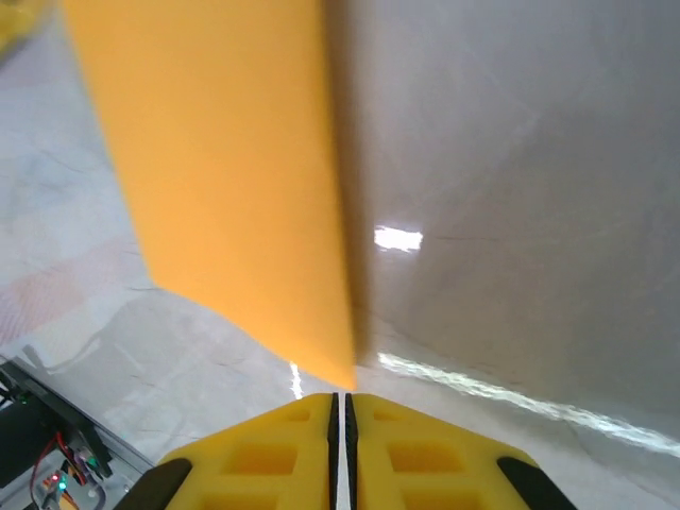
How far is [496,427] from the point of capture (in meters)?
0.092

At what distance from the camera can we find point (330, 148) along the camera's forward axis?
0.083 m

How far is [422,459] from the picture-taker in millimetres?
70

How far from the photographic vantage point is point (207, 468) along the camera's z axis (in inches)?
2.39

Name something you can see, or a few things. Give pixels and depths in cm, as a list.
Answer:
- paper (235,181): 10.5 cm
- small circuit board (61,482): 42.1 cm

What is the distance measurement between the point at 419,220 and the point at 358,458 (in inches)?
1.68

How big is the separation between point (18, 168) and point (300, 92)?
6.78 inches

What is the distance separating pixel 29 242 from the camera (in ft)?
0.744

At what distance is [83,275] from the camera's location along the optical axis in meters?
0.201

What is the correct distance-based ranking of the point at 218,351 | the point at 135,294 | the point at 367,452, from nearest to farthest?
the point at 367,452, the point at 218,351, the point at 135,294

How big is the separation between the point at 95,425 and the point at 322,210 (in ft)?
1.198

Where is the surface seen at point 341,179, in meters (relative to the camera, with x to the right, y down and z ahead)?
(0.001, -0.016, 0.085)

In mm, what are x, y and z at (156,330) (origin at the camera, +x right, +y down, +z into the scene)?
(-77, 32, 179)

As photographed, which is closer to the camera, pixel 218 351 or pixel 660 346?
pixel 660 346

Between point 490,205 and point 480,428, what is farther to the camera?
point 480,428

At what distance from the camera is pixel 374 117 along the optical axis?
0.075 m

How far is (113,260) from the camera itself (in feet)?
0.562

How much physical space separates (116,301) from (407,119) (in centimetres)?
17.0
